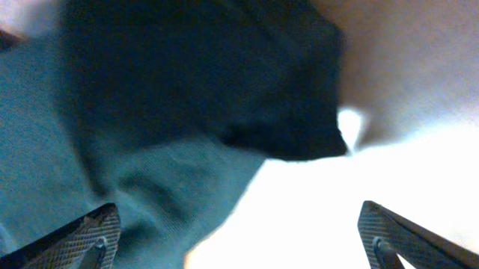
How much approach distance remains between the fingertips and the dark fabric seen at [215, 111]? Roughly 1.6 cm ahead of the tips.
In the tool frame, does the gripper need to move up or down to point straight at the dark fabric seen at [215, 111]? Move the gripper up.
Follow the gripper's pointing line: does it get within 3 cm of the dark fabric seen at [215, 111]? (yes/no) No
